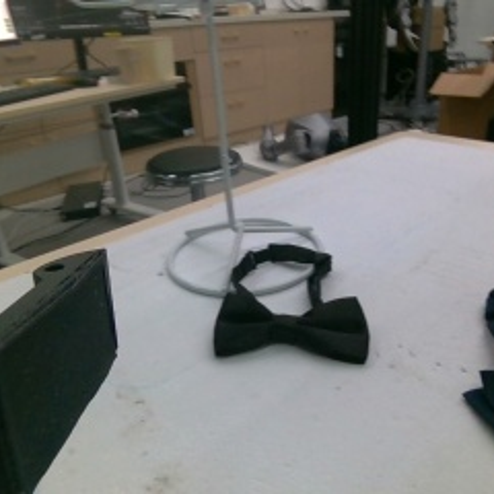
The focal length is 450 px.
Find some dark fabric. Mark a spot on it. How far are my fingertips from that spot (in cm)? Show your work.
Where the fingertips would meet: pixel (307, 276), depth ≈ 11.4 cm
Dark fabric: pixel (328, 332), depth ≈ 27.8 cm
Forward = object depth - fingertip depth = 27.8 - 11.4 = 16.4 cm
Right of the fingertips ≈ 2.7 cm
Down from the fingertips ≈ 4.6 cm
Straight-line distance = √(forward² + right² + down²) = √(16.4² + 2.7² + 4.6²) = 17.2 cm
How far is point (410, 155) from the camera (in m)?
0.639
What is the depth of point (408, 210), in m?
0.465
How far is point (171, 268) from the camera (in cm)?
37.8
